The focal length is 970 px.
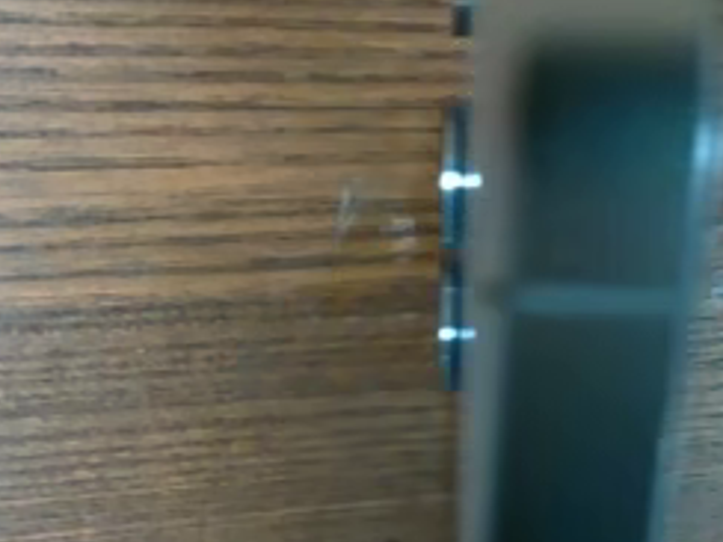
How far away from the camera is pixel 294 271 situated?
10.7cm

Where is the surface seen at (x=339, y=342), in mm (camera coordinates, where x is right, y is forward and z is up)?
(-2, 112, -8)

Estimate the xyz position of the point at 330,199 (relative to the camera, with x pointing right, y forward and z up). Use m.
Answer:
(-0.003, 0.104, 0.008)

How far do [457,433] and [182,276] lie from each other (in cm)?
4.0

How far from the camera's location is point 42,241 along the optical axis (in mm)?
101

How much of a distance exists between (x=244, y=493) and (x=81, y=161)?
0.148ft

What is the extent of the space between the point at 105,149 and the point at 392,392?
1.69 inches

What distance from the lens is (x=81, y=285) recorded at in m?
0.10

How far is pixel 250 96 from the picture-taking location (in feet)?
0.32

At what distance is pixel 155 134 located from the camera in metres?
0.10

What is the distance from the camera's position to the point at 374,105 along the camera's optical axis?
10.0 centimetres

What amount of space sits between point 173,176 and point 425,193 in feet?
0.09

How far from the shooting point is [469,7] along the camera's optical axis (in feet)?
0.32

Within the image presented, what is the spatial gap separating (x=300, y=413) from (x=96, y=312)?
0.03m

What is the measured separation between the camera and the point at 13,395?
109mm

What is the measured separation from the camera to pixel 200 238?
104mm

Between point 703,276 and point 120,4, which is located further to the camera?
point 703,276

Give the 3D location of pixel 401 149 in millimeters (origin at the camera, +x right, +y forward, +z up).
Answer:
(4, 102, 13)

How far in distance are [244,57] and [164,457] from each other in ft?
0.16
